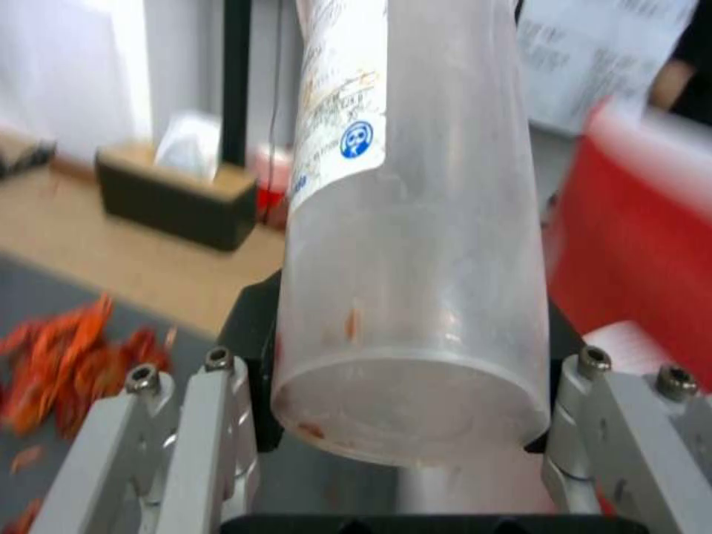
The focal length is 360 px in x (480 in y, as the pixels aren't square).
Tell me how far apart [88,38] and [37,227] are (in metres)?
0.273

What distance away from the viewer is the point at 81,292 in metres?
0.348

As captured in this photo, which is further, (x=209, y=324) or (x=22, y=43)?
(x=22, y=43)

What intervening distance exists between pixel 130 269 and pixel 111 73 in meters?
0.316

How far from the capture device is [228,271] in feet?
1.466

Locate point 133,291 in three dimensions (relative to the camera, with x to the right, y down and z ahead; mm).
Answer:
(-244, 19, 390)

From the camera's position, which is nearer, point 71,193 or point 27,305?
point 27,305

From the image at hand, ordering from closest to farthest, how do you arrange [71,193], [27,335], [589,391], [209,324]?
1. [589,391]
2. [27,335]
3. [209,324]
4. [71,193]

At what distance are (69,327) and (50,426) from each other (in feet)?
0.195

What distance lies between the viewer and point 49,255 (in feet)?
1.308

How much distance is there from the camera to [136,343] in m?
0.312

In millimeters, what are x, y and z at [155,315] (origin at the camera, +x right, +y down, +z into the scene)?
(-196, 34, 348)

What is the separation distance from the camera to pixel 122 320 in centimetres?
33.2

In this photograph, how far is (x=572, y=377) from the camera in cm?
8.3

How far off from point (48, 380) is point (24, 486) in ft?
0.204

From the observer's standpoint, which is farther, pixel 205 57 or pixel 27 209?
pixel 205 57

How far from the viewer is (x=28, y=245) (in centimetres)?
40.1

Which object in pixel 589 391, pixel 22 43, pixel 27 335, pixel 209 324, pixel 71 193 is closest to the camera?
pixel 589 391

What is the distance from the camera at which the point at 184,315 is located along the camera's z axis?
383mm

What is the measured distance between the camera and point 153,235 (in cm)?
46.2

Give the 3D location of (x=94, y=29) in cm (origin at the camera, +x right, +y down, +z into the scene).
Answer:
(-40.7, -27.7, 55.3)

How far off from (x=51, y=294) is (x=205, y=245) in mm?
164

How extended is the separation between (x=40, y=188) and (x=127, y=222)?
130mm
